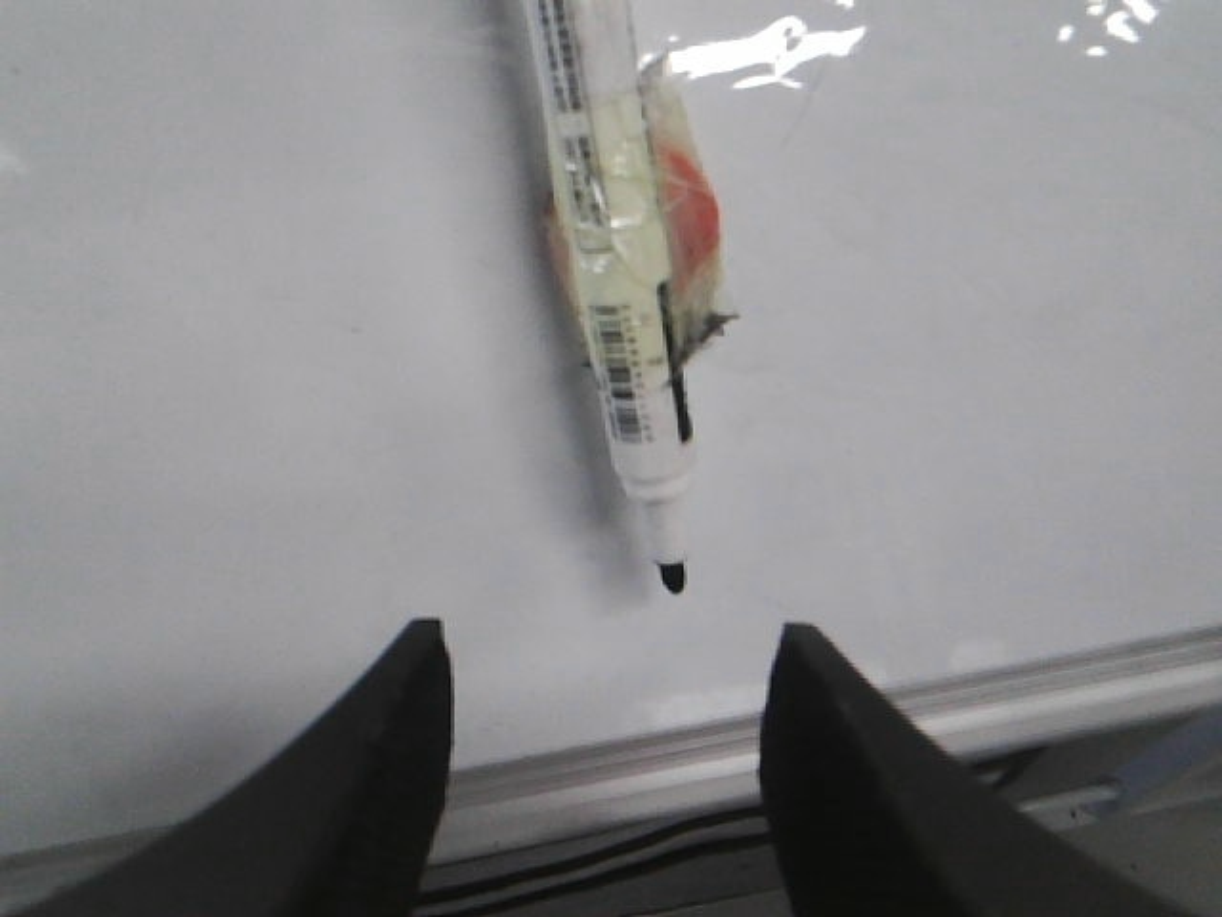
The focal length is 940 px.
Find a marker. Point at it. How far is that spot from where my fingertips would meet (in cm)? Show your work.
Where the fingertips would meet: at (609, 688), depth ≈ 11.6 cm
Marker: at (600, 153), depth ≈ 14.1 cm
Ahead = object depth − fingertip depth = 14.1 − 11.6 = 2.5 cm
Right of the fingertips ≈ -0.1 cm
Down from the fingertips ≈ -7.3 cm
Straight-line distance = √(ahead² + right² + down²) = √(2.5² + (-0.1)² + (-7.3)²) = 7.7 cm
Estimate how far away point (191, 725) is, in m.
0.18
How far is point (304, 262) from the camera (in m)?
0.16
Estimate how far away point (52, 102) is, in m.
0.15
